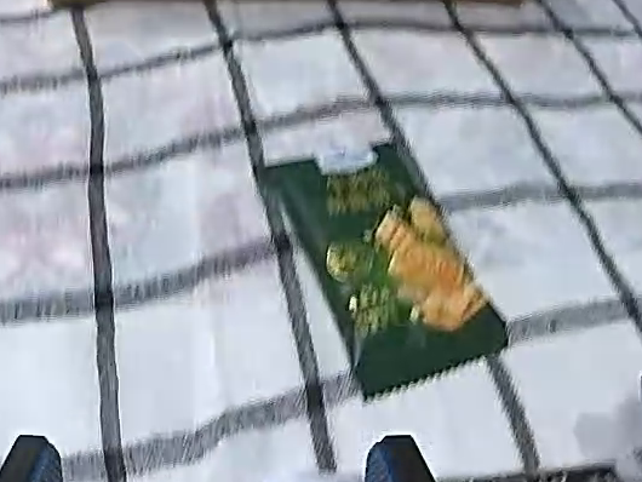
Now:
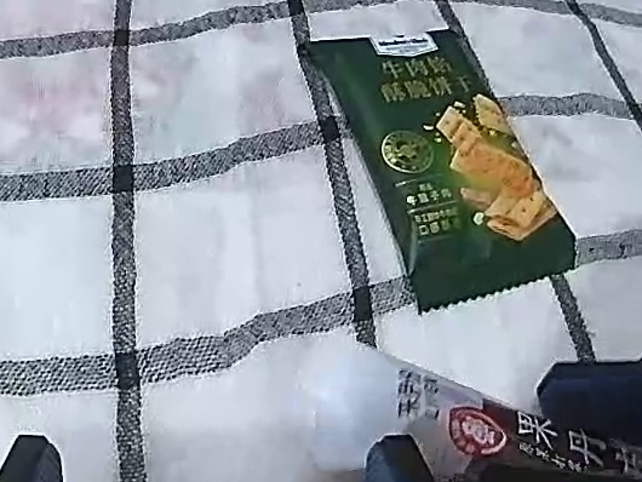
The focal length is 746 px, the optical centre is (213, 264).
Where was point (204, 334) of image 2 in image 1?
[178, 431]
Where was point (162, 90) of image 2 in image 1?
[134, 218]
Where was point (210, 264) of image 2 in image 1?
[181, 369]
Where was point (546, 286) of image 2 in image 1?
[481, 365]
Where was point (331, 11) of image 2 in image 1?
[282, 130]
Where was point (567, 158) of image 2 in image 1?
[500, 247]
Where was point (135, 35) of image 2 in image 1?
[108, 166]
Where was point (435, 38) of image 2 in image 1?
[375, 150]
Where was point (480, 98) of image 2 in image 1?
[416, 202]
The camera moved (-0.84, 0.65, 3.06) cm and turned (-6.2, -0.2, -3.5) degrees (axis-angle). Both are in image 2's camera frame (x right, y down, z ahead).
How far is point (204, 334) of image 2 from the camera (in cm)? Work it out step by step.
Same point in image 1: (178, 431)
Lens distortion: small
Corrected for the turn = (178, 431) rotated by (6.2, 0.2, 3.5) degrees = (174, 346)
Disparity in x = 174 - 204 = -30 px
Pixels from centre = 174 - 213 = -39 px
Depth = (focal length * move right - pixels from centre * move ahead) / disparity = (746 * (-0.84) - (-39) * 3.06) / (-30) = (-626.64 - (-119.34)) / (-30) = -507.3 / (-30) = 16.9 cm
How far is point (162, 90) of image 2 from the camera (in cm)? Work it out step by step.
Same point in image 1: (134, 218)
Lens distortion: small
Corrected for the turn = (134, 218) rotated by (6.2, 0.2, 3.5) degrees = (141, 131)
Disparity in y = 131 - 90 = 41 px
Pixels from centre = 131 - 264 = -133 px
Depth = (focal length * move down - pixels from centre * move ahead) / disparity = (746 * 0.65 - (-133) * 3.06) / 41 = (484.9 - (-406.98)) / 41 = 891.88 / 41 = 21.8 cm
